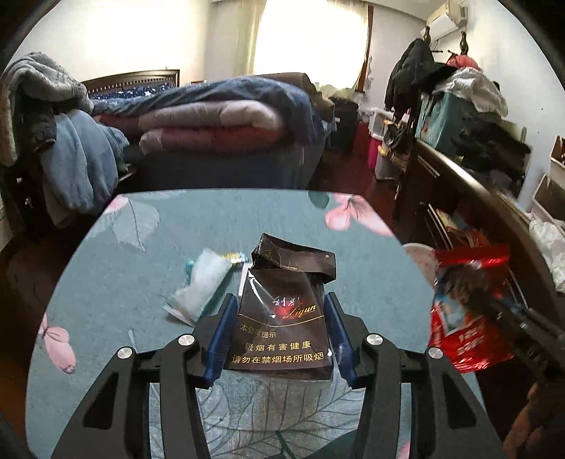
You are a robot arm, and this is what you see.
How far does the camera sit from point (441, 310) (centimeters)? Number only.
13.9
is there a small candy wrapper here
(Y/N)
Y
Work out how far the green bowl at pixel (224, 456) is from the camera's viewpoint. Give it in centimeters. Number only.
green bowl not found
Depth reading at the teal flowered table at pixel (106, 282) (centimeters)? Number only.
21.8
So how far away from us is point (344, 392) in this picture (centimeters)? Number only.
16.1
